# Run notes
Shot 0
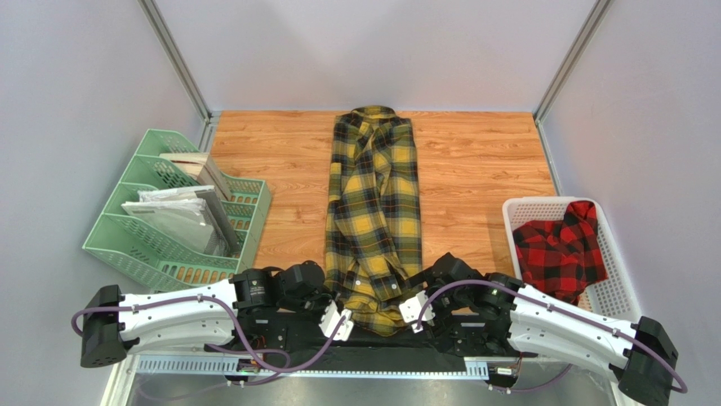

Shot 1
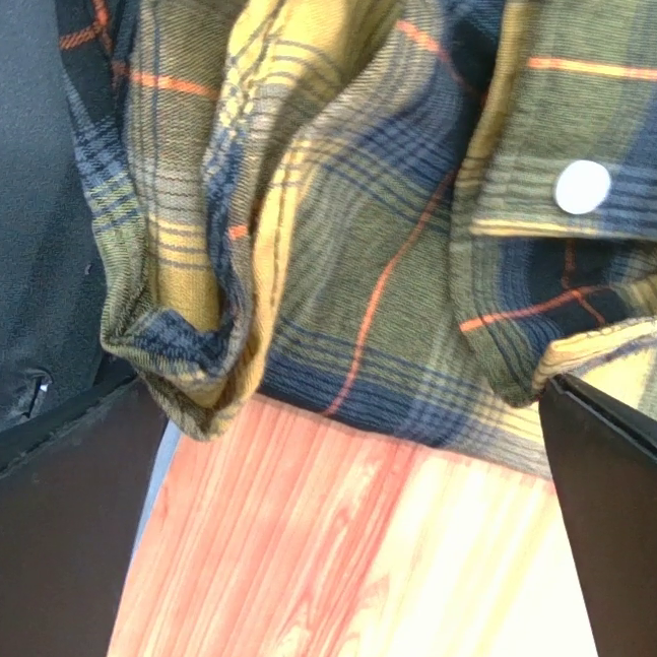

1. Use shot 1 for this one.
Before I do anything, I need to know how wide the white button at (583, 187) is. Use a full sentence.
A grasp on the white button at (583, 187) requires a jaw opening of about 1.3 centimeters.
